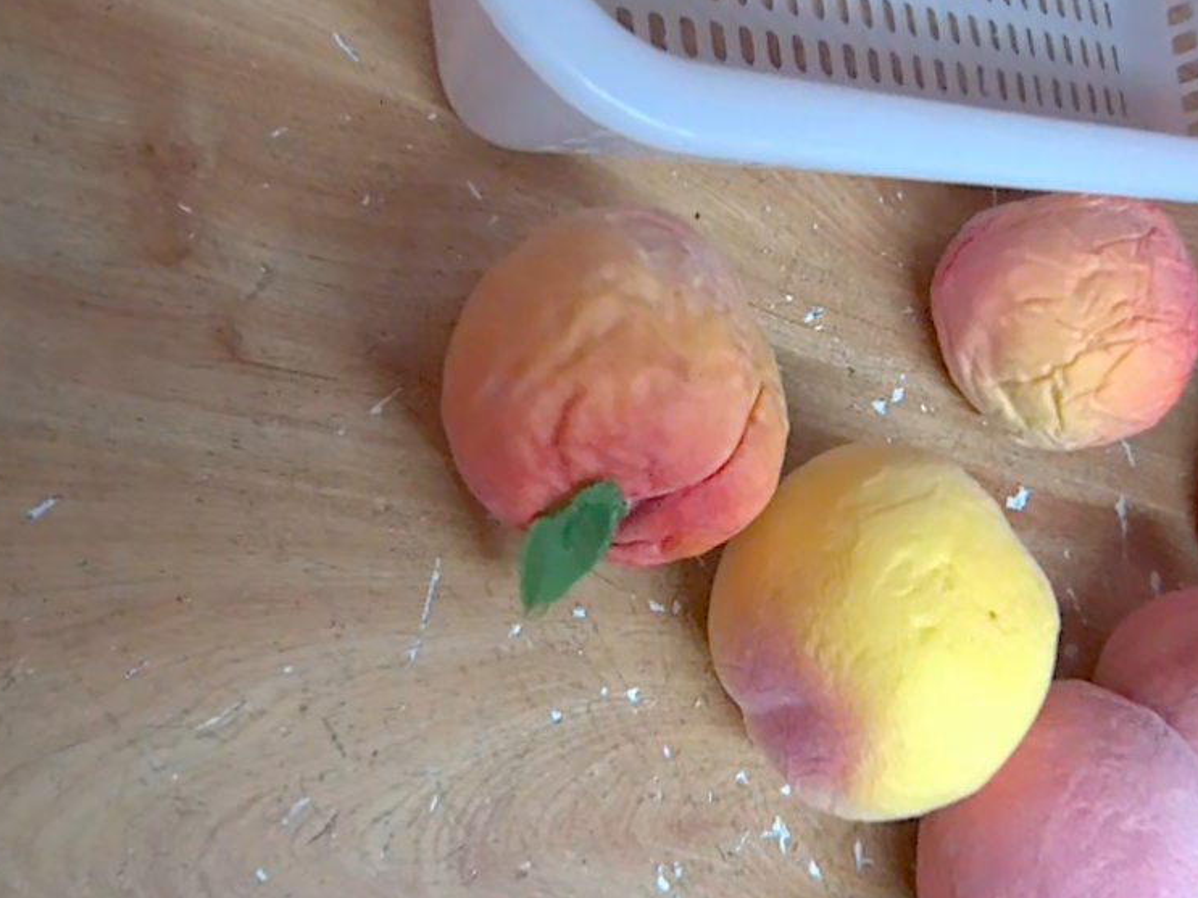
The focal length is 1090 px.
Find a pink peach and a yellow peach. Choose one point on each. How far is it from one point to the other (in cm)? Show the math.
Pink peach: at (1061, 295), depth ≈ 28.6 cm
Yellow peach: at (879, 590), depth ≈ 22.4 cm
Offset in the image plane ≈ 8.7 cm
Depth offset = 28.6 − 22.4 = 6.2 cm
Total distance = √(offset in the image plane² + depth offset²) = √(8.7² + 6.2²) = 10.7 cm
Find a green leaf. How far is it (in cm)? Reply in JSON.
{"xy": [578, 531], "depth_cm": 21.5}
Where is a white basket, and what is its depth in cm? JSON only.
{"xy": [1190, 13], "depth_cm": 40.3}
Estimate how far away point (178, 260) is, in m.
0.217
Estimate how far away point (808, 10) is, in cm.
31.4
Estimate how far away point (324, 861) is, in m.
0.218
